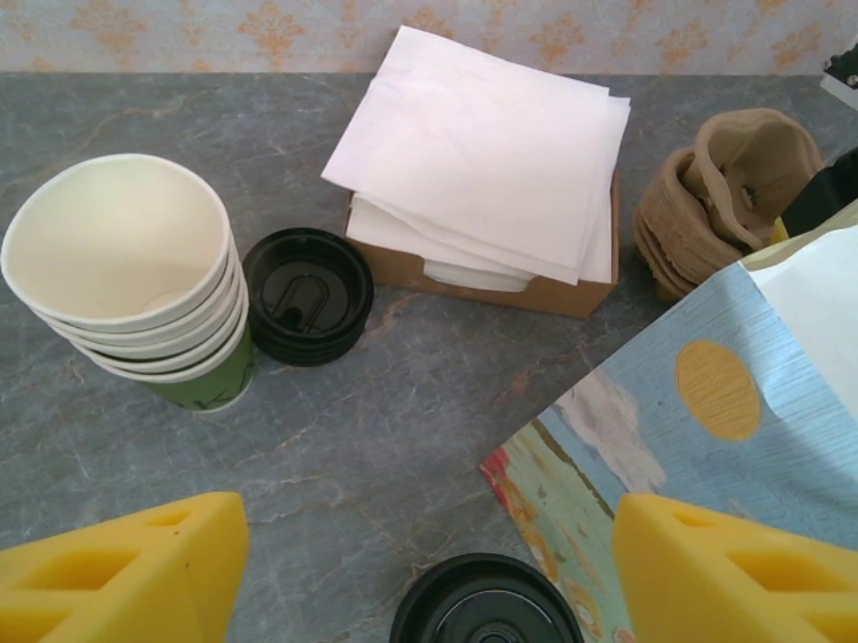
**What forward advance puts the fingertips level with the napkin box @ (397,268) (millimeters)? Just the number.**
308

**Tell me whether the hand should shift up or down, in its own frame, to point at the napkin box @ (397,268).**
down

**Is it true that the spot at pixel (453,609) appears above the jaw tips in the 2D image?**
no

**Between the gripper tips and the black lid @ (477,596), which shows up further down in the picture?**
the black lid @ (477,596)

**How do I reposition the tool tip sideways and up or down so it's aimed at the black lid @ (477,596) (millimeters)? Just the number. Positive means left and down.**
[-22, 134]

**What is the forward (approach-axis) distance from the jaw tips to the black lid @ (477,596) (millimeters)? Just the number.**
84

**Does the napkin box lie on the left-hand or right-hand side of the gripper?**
left

